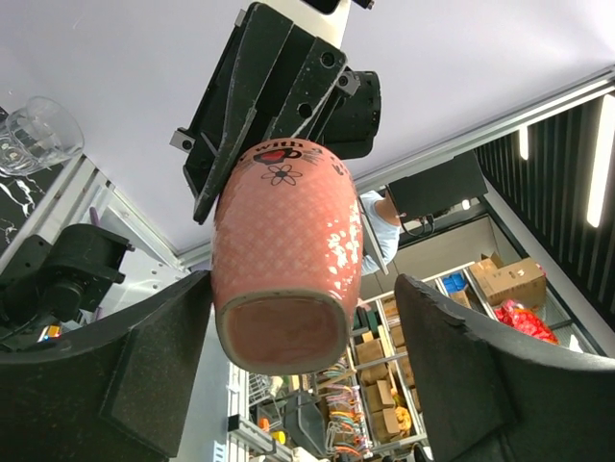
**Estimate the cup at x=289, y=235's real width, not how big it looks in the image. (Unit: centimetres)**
5.4

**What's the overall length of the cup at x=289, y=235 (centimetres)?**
10.1

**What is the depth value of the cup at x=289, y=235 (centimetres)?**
12.6

